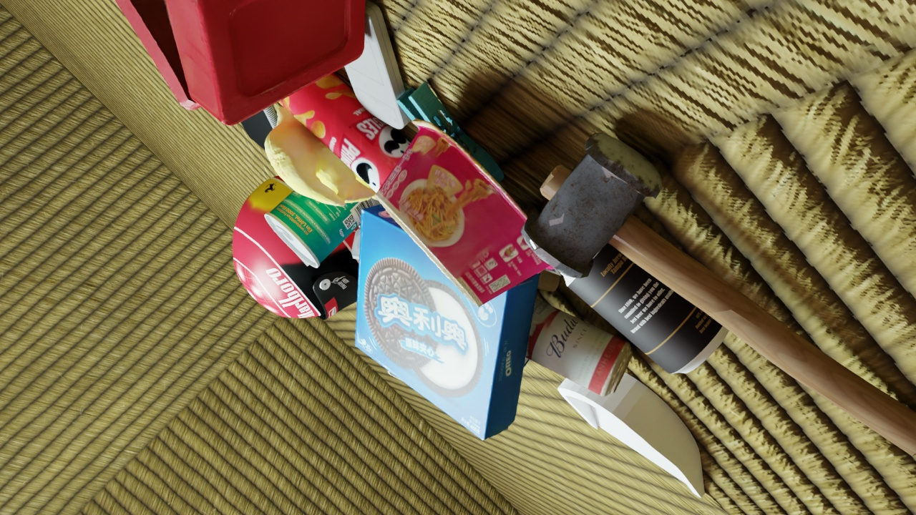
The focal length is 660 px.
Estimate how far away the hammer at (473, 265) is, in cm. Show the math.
Edge pixels: (415, 231), (549, 267)
Actual span across the line of sight: about 17.5 cm
Span in pixels = sqrt((549 - 415)^2 + (267 - 231)^2) = 139 px
Depth = focal length * actual span / span in pixels = 660 * 17.5 / 139 = 83.1 cm
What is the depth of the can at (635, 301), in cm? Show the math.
Edge pixels: (591, 267), (708, 358)
Actual span across the line of sight: about 12.2 cm
Span in pixels = sqrt((708 - 591)^2 + (358 - 267)^2) = 148 px
Depth = focal length * actual span / span in pixels = 660 * 12.2 / 148 = 54.4 cm
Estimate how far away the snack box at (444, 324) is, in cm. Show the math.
Edge pixels: (363, 210), (505, 429)
Actual span across the line of sight: about 30.1 cm
Span in pixels = sqrt((505 - 363)^2 + (429 - 210)^2) = 261 px
Depth = focal length * actual span / span in pixels = 660 * 30.1 / 261 = 76.1 cm
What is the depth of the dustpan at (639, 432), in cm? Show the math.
Edge pixels: (558, 387), (703, 485)
Actual span across the line of sight: about 23.7 cm
Span in pixels = sqrt((703 - 558)^2 + (485 - 387)^2) = 175 px
Depth = focal length * actual span / span in pixels = 660 * 23.7 / 175 = 89.4 cm
